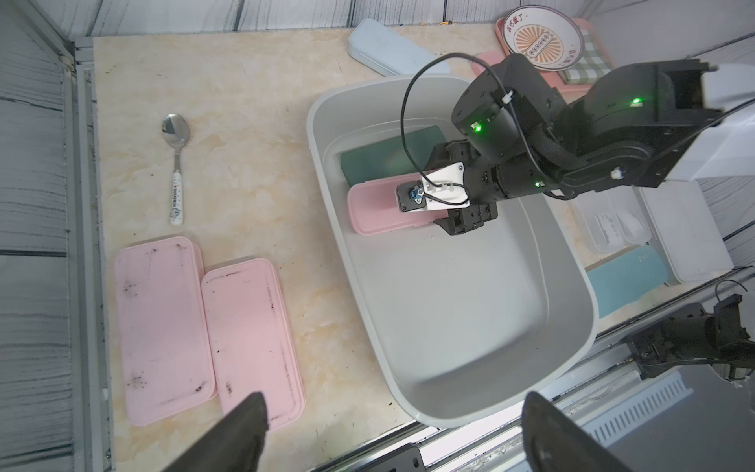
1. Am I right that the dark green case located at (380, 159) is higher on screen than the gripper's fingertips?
Yes.
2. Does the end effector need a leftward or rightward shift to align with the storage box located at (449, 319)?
Right.
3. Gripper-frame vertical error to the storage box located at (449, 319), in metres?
0.183 metres down.
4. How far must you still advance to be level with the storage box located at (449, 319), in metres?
Roughly 0.251 metres.
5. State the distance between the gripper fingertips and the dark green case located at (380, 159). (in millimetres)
Roughly 389 millimetres.
